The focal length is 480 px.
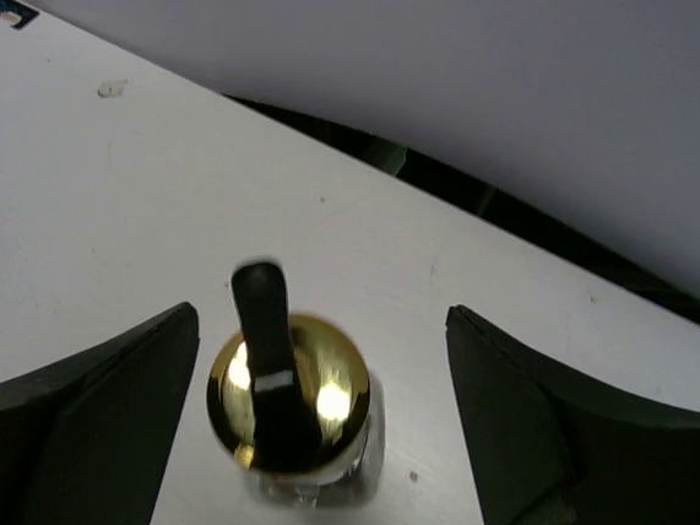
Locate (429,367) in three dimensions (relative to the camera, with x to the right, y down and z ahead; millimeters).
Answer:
(61, 80, 368)

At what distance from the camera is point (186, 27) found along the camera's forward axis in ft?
1.534

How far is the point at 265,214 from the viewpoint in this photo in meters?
0.422

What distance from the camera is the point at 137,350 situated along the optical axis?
10.7 centimetres

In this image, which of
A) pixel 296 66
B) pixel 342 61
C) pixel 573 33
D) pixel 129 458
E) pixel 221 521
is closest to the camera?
pixel 129 458

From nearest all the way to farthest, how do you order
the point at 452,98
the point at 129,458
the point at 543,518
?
the point at 543,518 < the point at 129,458 < the point at 452,98

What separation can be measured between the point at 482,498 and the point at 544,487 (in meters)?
0.041

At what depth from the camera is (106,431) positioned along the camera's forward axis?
0.093 m

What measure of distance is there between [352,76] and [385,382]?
0.261 metres

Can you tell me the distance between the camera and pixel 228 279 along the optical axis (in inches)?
15.59

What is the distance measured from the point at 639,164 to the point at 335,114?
270 mm

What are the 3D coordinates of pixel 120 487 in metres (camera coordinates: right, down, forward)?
(-0.048, 0.047, 0.099)

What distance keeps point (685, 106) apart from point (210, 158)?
36.8 cm

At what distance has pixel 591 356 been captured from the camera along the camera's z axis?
0.373 metres

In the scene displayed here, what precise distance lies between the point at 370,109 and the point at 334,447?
358 millimetres

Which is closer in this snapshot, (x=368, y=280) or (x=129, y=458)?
(x=129, y=458)

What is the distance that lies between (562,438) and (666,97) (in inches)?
11.73

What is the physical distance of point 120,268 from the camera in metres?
0.399

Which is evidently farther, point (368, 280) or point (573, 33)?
point (368, 280)

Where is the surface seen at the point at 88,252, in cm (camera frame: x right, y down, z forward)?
(-22.3, -0.9, 40.5)

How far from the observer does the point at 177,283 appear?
39.3 cm

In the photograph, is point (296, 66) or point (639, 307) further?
point (296, 66)

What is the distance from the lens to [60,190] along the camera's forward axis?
1.412 ft
